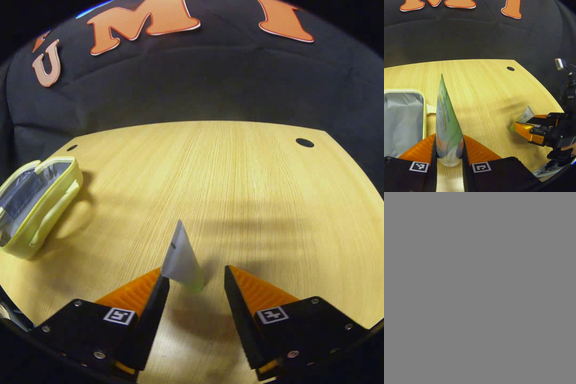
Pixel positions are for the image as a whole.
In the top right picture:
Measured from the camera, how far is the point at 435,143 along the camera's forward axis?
0.11m

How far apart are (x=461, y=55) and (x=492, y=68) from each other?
21.9 centimetres

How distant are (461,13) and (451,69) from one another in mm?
376

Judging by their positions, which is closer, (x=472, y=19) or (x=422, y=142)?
(x=422, y=142)

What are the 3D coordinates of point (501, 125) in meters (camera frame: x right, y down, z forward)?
(0.085, 0.123, 0.370)

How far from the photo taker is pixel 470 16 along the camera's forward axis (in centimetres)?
41.2

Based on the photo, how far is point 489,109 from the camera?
41.2cm

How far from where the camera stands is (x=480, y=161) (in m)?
0.08

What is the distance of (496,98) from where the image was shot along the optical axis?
18.30 inches

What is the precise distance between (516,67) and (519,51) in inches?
6.67

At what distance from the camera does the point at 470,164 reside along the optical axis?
7.2 cm

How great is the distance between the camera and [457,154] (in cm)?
9.1

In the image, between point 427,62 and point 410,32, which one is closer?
point 410,32

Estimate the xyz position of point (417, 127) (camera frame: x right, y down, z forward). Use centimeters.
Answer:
(-19.2, 12.0, 28.1)

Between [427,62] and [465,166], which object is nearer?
[465,166]

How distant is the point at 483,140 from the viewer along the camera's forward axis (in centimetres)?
31.6

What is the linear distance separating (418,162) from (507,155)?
316mm
